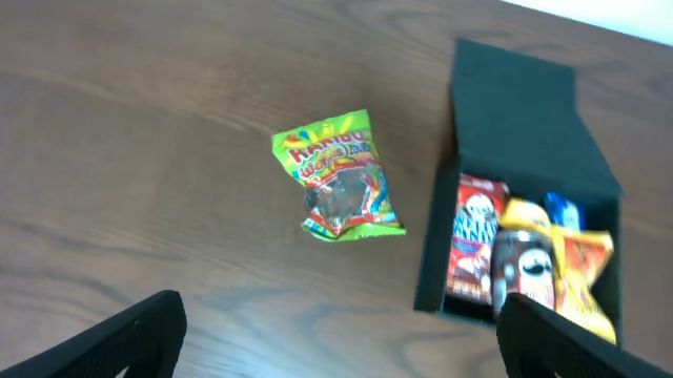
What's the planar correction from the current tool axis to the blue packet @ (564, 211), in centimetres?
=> 27.8 centimetres right, then 13.7 centimetres down
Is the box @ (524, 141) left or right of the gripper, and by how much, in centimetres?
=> 23.3 centimetres right
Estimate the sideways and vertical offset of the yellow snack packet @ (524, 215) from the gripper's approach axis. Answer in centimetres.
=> 21.9 centimetres right, then 13.2 centimetres down
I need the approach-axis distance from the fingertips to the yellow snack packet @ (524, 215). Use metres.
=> 0.276 metres
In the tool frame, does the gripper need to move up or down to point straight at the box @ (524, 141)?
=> down
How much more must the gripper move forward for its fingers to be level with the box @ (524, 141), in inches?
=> 13.4 inches
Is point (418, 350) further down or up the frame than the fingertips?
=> down
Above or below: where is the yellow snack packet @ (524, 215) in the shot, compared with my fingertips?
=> above
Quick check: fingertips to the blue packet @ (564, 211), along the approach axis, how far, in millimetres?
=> 293 millimetres
